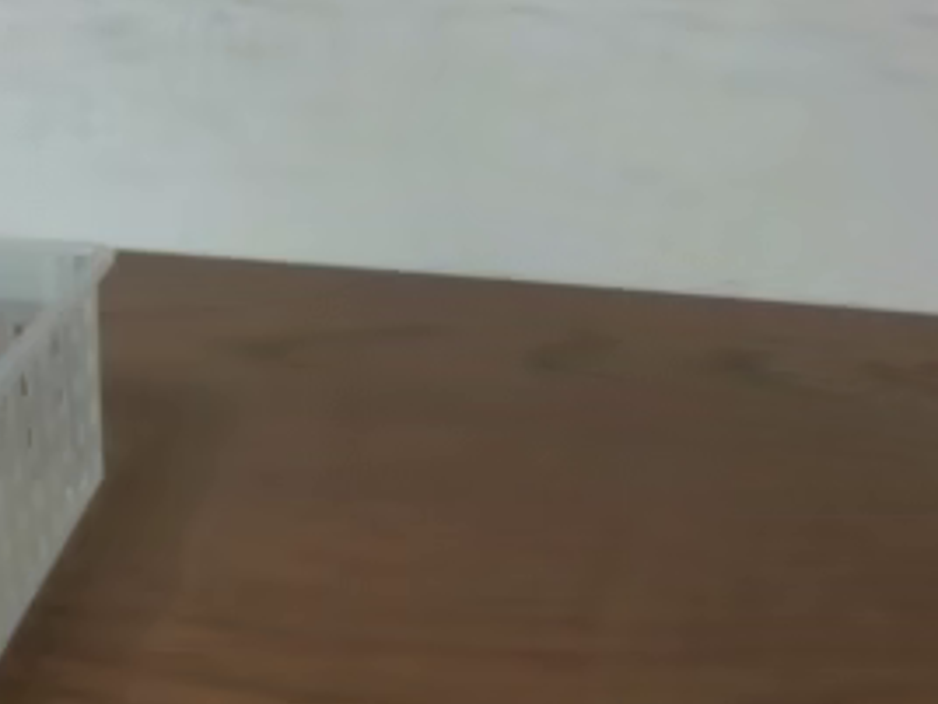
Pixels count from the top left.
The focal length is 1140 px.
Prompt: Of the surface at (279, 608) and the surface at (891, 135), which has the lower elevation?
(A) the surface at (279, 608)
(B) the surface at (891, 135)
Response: (A) the surface at (279, 608)

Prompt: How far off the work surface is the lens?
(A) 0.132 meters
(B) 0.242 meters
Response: (B) 0.242 meters

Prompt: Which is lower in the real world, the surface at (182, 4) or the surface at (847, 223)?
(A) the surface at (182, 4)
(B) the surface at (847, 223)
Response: (B) the surface at (847, 223)

